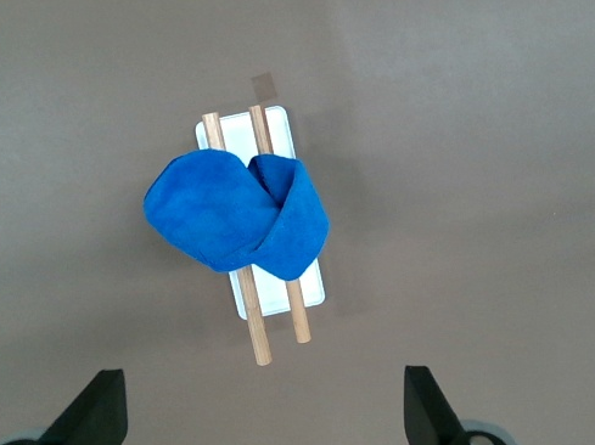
How far must I push the gripper forward so the fingertips line up with the towel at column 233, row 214, in cm? Round it. Say it as you would aloud.
Twenty-two centimetres
In the image from the wrist camera, what shift lines the gripper up on the towel, in cm? Round it. Say it as you would aloud.
Left: four centimetres and up: three centimetres
